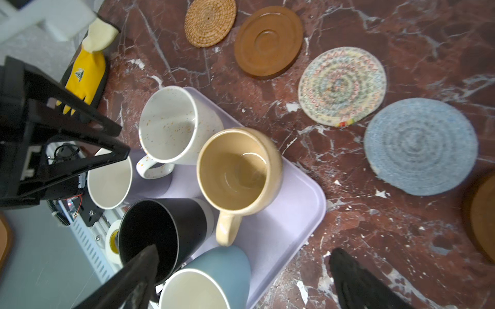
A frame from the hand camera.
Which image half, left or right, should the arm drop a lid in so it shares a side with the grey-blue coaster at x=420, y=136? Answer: Right
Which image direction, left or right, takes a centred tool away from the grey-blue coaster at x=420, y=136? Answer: Left
